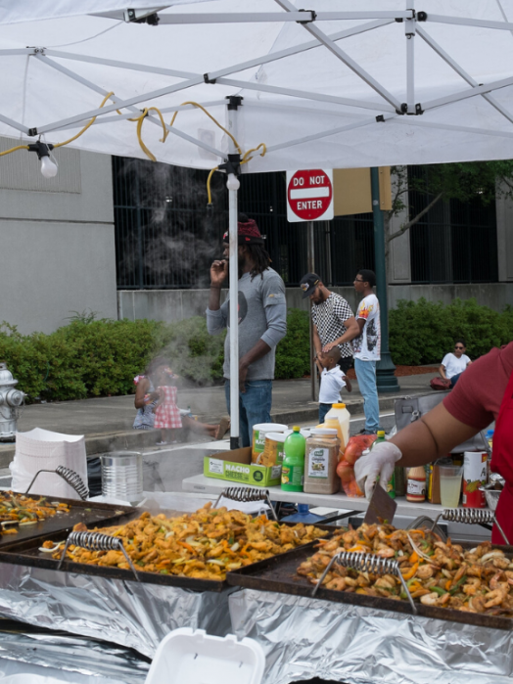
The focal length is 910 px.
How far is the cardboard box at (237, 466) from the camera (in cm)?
472.3
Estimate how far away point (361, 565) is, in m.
2.398
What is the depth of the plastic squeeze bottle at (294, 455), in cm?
455.9
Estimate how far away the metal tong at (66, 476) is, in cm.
398.0
